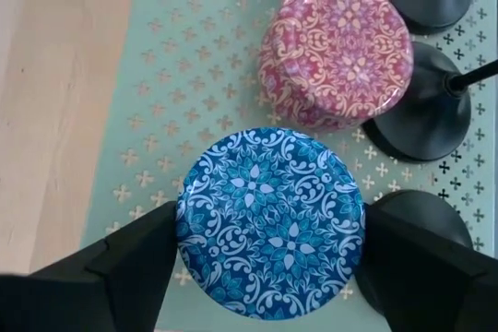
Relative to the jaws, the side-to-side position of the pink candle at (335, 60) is 1 inch to the right.
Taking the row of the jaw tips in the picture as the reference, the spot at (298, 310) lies below it.
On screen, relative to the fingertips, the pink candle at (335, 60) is higher.
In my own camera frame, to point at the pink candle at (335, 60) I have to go up.
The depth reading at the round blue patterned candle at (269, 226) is 4 inches.
